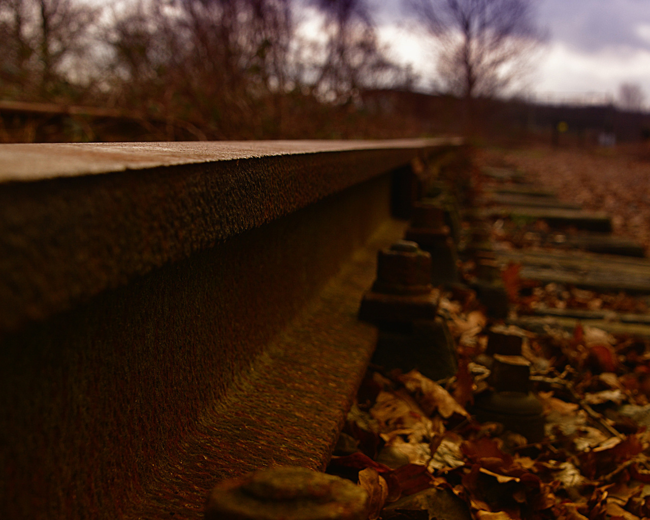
What gripper opening do I need for the hex nut near 403,269?

Approximately 4.1 cm

Checking: how far is the hex nut near 403,269 from my camera right now?

Approximately 70.4 cm

From this vantage point, how far off is the dry brown leaf near 431,395?

Approximately 67.1 cm

